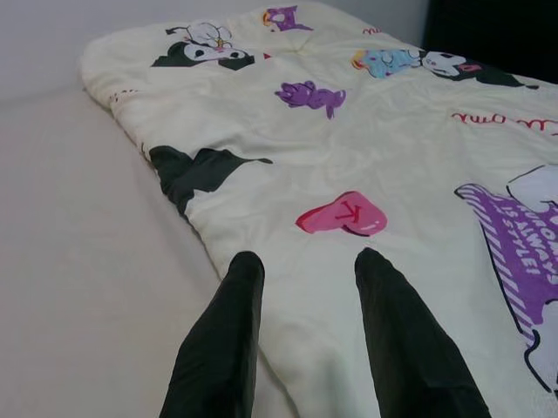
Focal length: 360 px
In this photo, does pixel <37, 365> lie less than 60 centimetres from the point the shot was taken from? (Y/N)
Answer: Y.
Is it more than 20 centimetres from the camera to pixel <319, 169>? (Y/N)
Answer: Y.
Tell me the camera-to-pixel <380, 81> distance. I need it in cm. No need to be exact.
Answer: 57
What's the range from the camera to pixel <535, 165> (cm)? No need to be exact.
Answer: 35
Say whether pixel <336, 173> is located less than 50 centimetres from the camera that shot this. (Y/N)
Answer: Y.
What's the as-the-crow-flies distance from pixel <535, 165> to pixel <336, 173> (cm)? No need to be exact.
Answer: 20
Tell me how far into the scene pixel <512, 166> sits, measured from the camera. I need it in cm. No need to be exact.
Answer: 35
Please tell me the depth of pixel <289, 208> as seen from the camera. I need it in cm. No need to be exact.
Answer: 32
